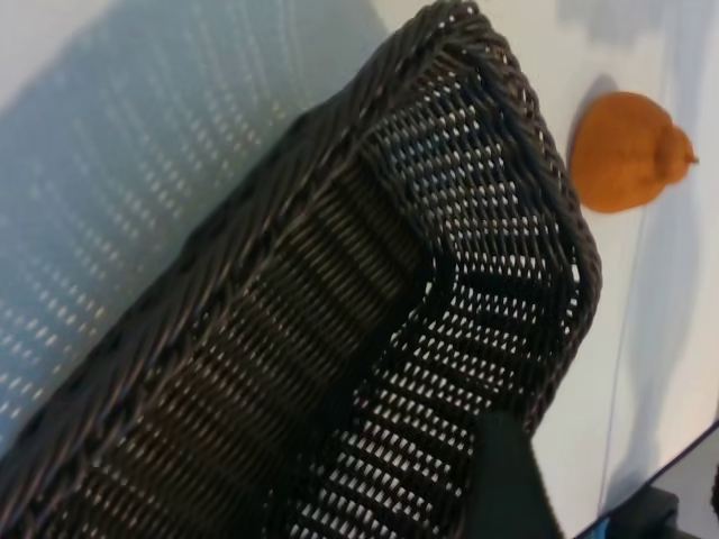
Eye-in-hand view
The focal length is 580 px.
Estimate the camera's range to pixel (132, 510). [centimetres] Round it. Reply in plain English.
=> That's 31 centimeters.
Pixel (314, 230) and pixel (35, 320): which of them is farther from the lens? Reply in plain English.
=> That's pixel (314, 230).
How far is pixel (120, 518) from me, looking through this camera in centimetres? Round it. Reply in plain English.
=> It's roughly 31 centimeters from the lens.
What's the distance from my viewpoint to pixel (117, 194) in centimetres? Round it. Reply in plain English.
=> 28 centimeters or so.
distance camera pixel (57, 327)
[centimetres] Round it. Reply in plain English.
=> I'd estimate 27 centimeters.
